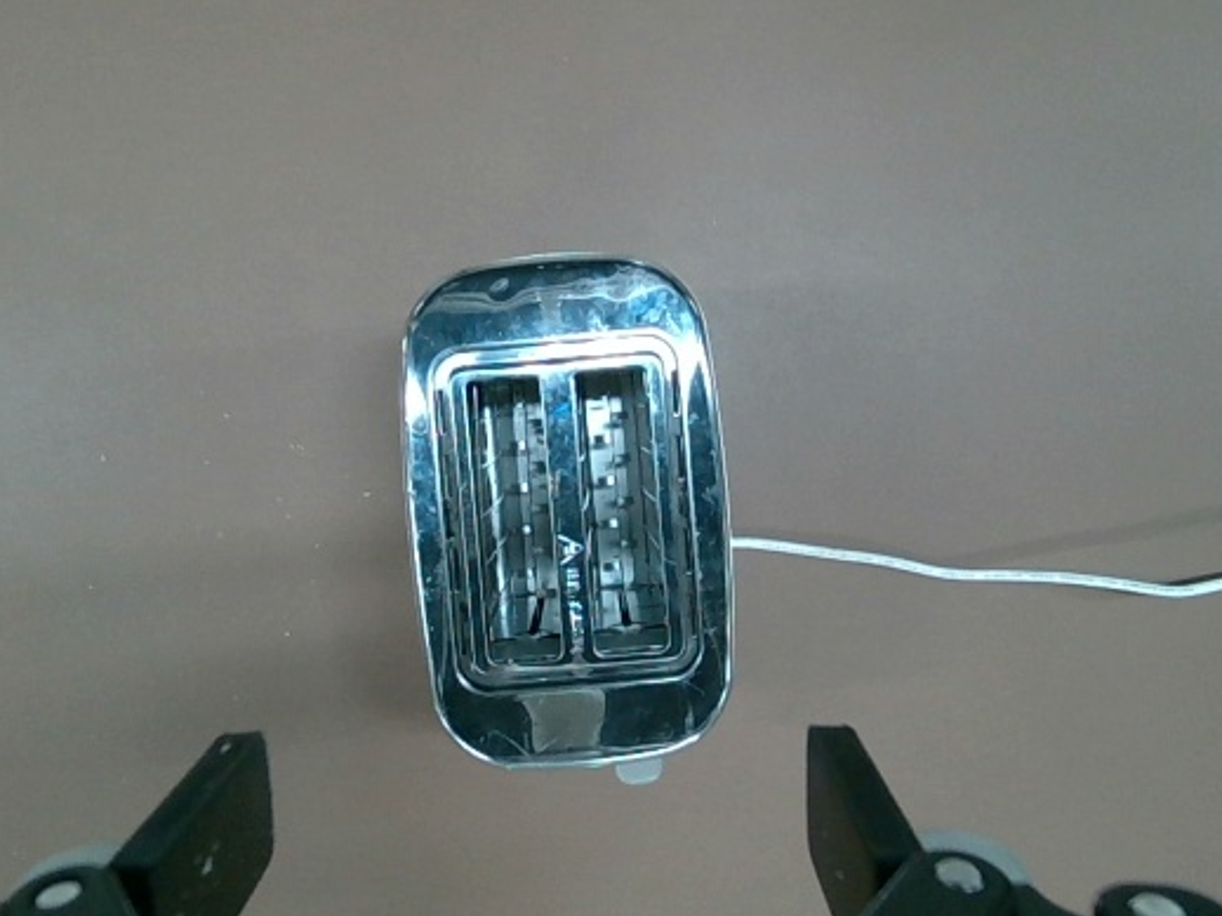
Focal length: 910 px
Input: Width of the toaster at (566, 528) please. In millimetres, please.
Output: 153 mm
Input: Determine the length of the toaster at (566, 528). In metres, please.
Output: 0.246 m
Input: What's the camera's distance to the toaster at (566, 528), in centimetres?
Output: 44.5 cm
